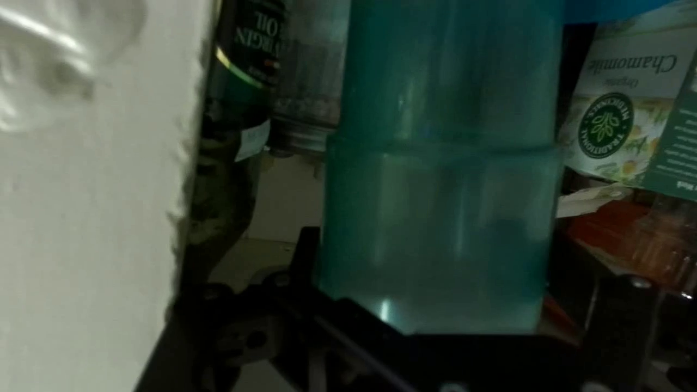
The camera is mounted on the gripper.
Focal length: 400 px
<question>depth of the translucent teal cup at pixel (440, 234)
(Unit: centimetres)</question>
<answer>about 12.6 cm</answer>
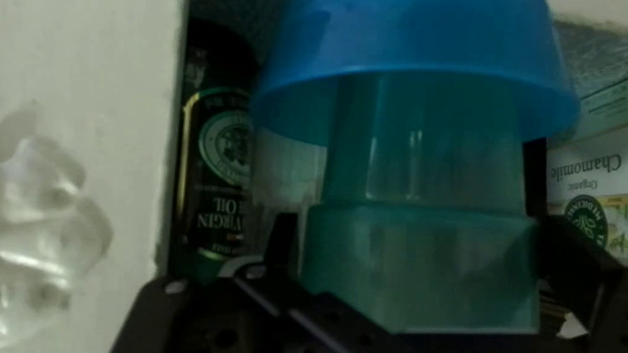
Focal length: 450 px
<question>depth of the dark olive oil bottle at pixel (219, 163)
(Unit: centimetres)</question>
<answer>about 19.4 cm</answer>
